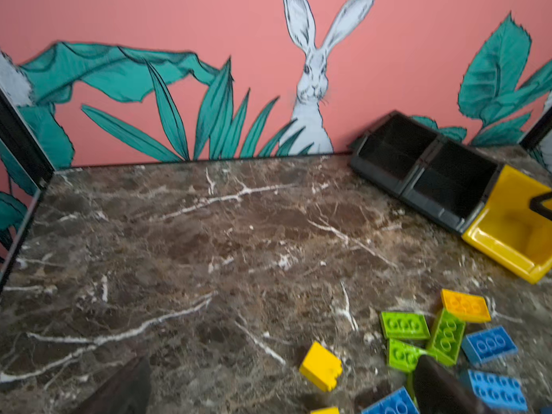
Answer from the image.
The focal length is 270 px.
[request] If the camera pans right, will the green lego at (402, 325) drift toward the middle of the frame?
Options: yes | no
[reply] yes
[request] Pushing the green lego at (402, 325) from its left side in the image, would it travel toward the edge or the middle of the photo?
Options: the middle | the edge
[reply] the edge
